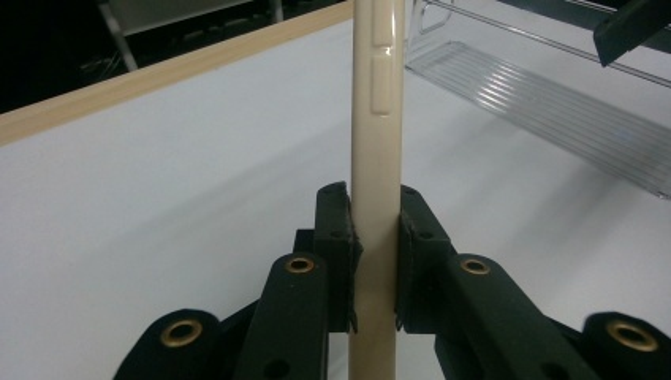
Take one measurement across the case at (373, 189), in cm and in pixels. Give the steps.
Actual size ≈ 1.2 cm
Edge pixels: (352, 189), (399, 190)
Apparent size = √((399 - 352)² + (190 - 189)²) = 47 px
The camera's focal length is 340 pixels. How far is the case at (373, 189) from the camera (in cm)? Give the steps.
Depth = focal length × actual size / apparent size = 340 × 1.2 / 47 = 8.7 cm
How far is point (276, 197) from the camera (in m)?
0.245
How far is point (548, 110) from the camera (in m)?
0.311
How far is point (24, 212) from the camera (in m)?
0.236
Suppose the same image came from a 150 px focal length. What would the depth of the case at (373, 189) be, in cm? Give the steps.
Depth = focal length × actual size / apparent size = 150 × 1.2 / 47 = 3.8 cm
